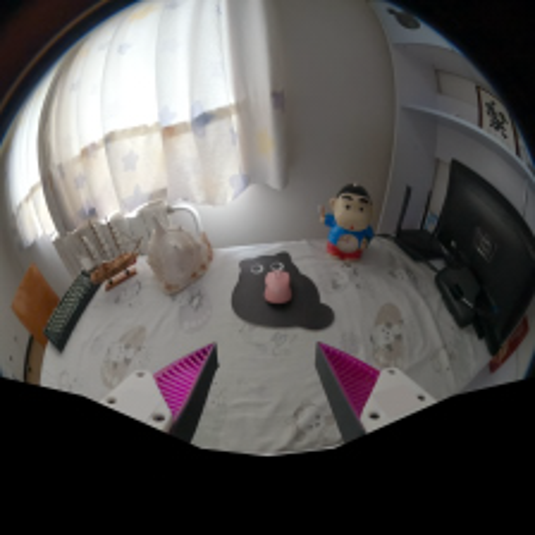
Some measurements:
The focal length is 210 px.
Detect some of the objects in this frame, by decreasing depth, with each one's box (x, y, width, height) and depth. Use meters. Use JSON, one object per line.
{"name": "cartoon boy figurine", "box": [320, 184, 55, 76], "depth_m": 0.549}
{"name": "pink computer mouse", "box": [265, 270, 26, 33], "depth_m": 0.498}
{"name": "black mouse pad", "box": [232, 251, 102, 79], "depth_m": 0.483}

